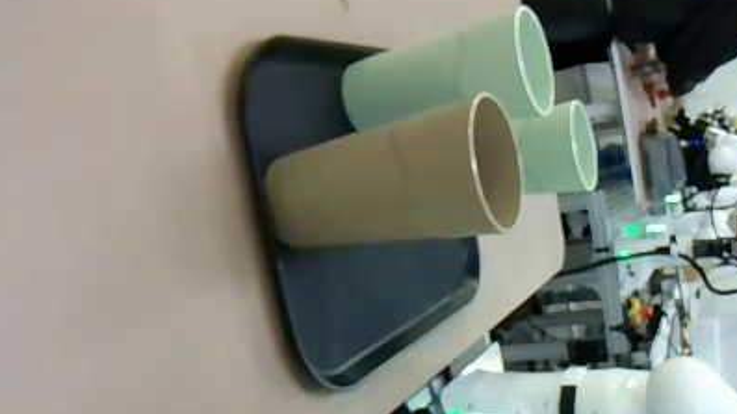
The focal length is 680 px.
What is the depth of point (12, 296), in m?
0.262
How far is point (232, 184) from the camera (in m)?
0.412
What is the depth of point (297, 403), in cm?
45.5
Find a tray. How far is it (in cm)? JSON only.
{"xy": [359, 303], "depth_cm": 53.5}
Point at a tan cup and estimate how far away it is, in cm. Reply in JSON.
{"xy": [437, 173], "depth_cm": 37.3}
